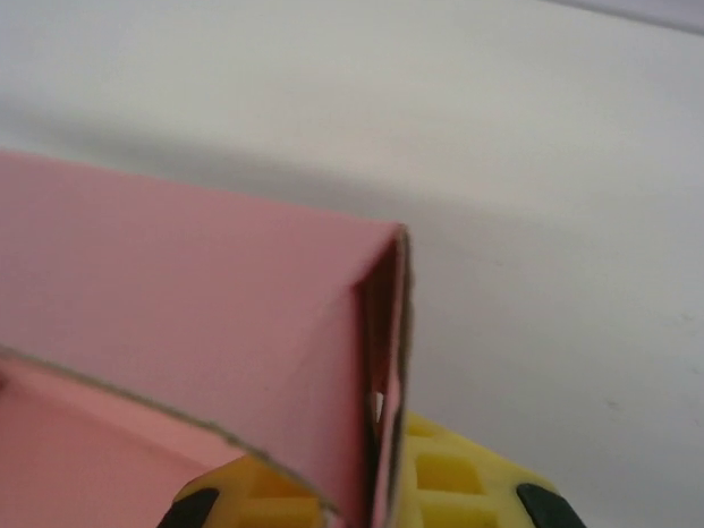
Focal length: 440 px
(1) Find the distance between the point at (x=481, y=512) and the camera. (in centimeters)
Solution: 5.8 cm
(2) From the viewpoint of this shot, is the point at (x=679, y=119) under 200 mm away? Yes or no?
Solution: no
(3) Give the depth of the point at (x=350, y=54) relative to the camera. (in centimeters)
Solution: 34.5 cm
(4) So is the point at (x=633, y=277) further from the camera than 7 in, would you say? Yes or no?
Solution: yes
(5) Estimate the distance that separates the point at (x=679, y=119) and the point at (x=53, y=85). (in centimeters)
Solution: 46.1 cm
